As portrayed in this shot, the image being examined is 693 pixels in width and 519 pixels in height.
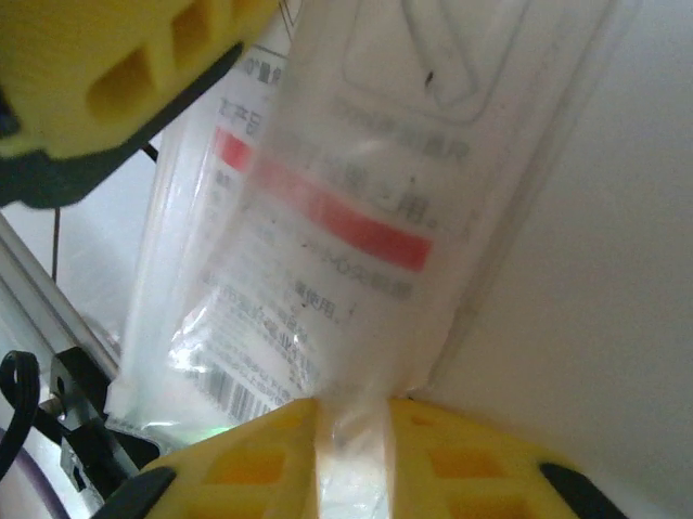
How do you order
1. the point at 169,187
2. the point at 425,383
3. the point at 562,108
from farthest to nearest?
the point at 169,187, the point at 425,383, the point at 562,108

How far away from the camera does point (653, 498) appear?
0.068 metres

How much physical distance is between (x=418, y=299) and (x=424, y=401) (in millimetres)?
23

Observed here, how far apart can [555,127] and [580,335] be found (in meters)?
0.032

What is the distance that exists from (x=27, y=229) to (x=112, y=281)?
0.233 feet

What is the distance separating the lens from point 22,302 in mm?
218

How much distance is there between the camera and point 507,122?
6.6 centimetres

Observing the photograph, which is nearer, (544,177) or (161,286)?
(544,177)

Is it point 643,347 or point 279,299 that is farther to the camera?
point 279,299

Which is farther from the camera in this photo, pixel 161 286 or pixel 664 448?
pixel 161 286

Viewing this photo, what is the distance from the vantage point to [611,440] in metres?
0.069

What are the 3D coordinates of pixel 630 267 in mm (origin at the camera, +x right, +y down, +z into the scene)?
(41, 1, 61)

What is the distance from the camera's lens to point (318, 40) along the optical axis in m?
0.079

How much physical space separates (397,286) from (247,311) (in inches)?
1.63

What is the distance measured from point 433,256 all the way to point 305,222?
2.8 cm

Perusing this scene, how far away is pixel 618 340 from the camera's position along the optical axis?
0.212ft

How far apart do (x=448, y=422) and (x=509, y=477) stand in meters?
0.017

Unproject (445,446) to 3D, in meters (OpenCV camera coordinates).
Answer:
(0.016, 0.031, 0.070)

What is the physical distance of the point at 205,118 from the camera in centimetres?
10.1

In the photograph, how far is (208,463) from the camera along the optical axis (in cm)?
6.5

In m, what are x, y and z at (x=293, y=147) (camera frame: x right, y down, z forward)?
(-0.011, -0.023, 0.088)

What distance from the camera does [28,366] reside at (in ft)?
0.577

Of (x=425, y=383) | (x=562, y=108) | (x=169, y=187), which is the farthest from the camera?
(x=169, y=187)
